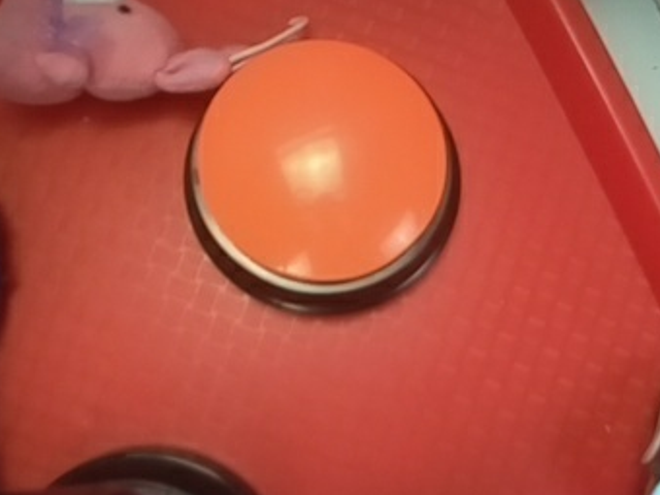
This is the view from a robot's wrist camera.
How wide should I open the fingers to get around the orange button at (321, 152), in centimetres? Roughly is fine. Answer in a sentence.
The physical width of the orange button at (321, 152) comes out to 7 cm.

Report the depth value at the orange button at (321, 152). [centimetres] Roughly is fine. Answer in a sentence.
The orange button at (321, 152) appears at a camera distance of 18 cm.

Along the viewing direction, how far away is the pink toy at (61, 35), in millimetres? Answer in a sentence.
The pink toy at (61, 35) lies at roughly 177 mm from the camera.

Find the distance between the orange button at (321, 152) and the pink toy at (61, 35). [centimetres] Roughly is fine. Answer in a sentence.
The pink toy at (61, 35) lies at a distance from the orange button at (321, 152) of about 8 cm.

